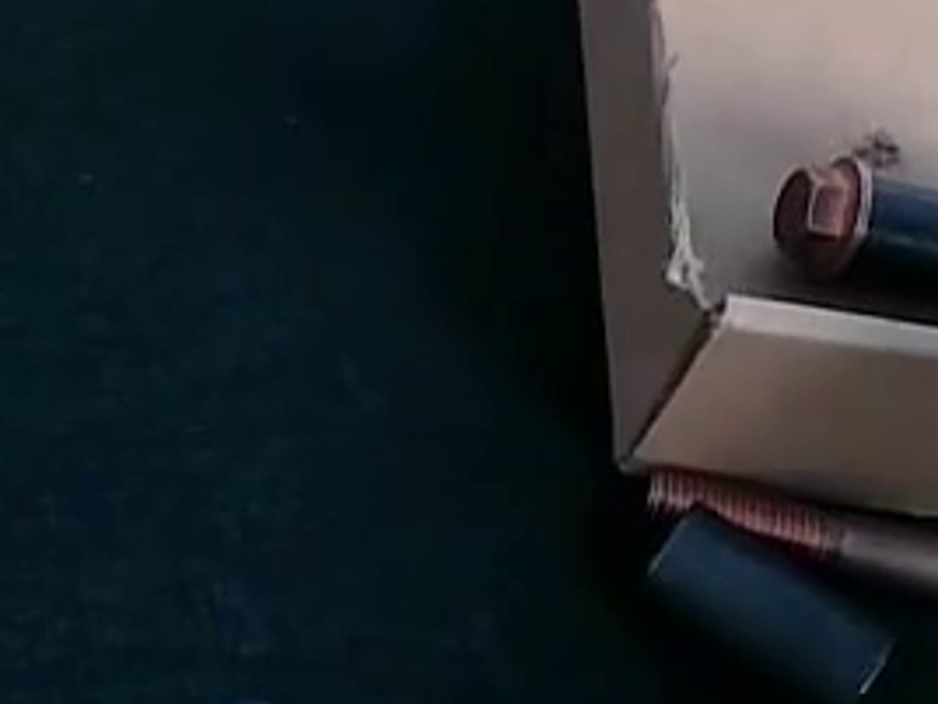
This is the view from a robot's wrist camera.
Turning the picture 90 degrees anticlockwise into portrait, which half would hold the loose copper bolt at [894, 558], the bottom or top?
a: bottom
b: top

b: top

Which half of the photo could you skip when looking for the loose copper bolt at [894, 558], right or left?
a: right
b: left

b: left

